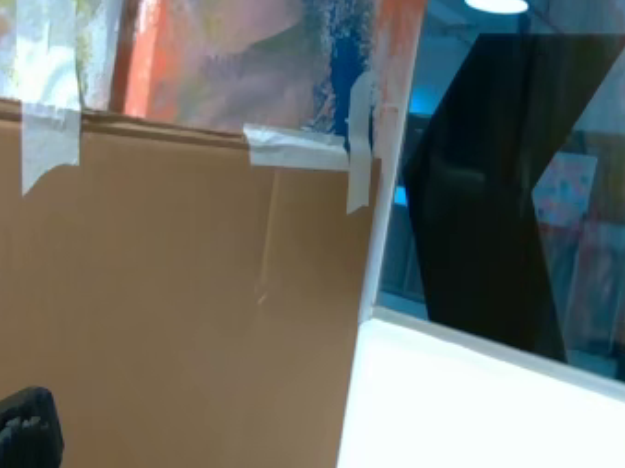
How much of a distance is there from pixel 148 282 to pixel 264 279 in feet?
0.55

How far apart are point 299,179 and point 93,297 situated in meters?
0.29

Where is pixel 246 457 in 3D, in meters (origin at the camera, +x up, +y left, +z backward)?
(-0.289, 0.084, -0.789)

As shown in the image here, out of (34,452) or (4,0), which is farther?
(4,0)

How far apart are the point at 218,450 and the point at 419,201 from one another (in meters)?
0.45

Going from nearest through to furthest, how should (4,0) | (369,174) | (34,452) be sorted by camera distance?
1. (34,452)
2. (4,0)
3. (369,174)

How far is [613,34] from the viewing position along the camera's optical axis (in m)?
0.73

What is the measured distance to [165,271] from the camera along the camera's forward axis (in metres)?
0.63

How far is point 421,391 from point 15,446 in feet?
2.73

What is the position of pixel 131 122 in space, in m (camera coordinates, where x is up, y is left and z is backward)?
(0.105, 0.168, -0.567)

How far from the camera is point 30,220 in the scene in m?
0.52

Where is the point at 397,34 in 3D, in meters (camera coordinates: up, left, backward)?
(0.291, -0.124, -0.855)

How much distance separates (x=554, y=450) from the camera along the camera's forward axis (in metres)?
0.74

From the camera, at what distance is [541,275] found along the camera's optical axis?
2.594ft

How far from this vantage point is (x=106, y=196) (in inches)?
22.11

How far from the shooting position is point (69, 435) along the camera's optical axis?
0.59 metres

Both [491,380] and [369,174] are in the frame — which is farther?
[369,174]

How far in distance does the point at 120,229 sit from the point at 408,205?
481 mm

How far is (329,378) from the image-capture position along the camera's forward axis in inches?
35.19

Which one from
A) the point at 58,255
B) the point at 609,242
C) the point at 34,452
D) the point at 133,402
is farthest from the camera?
the point at 609,242

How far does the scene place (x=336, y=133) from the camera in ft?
2.60

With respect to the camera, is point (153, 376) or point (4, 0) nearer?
point (4, 0)

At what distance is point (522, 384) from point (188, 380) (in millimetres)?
423
